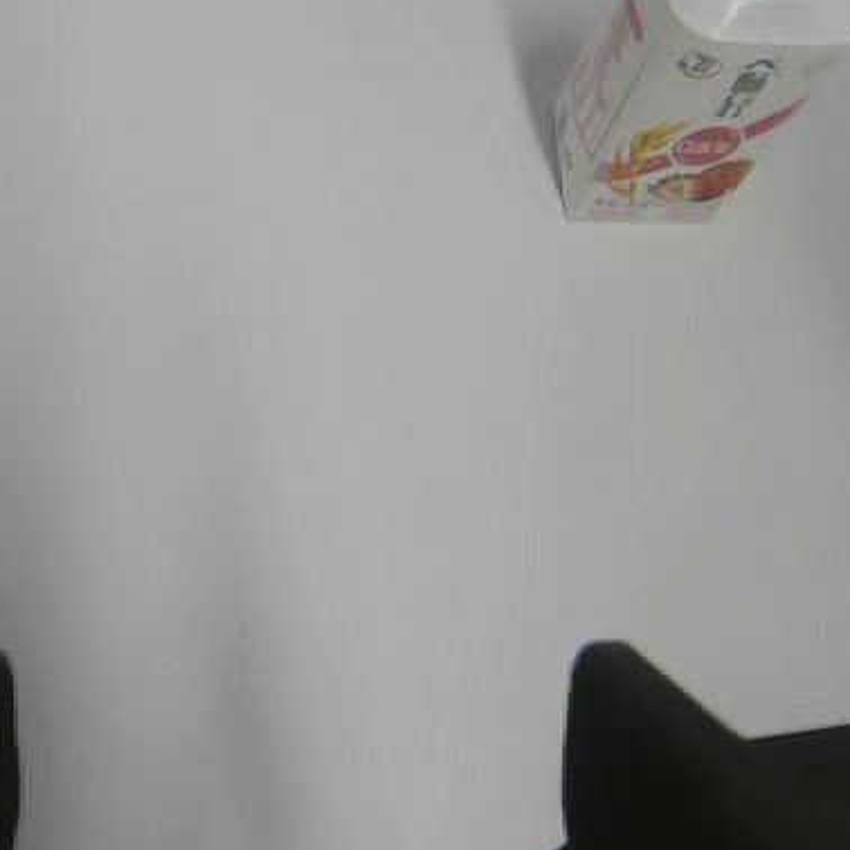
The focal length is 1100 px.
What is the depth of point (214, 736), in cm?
31.1
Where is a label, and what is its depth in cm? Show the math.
Location: (666, 113)
Edge pixels: (582, 57), (757, 167)
Span in the image = √((757 − 582)² + (167 − 57)²) = 207 px
Real span ≈ 6.2 cm
Depth = focal length × real span ÷ span in the image = 1100 × 6.2 ÷ 207 = 32.9 cm
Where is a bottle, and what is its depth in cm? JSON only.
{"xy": [736, 3], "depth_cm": 27.4}
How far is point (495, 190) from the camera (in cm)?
37.9
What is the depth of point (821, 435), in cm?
34.1
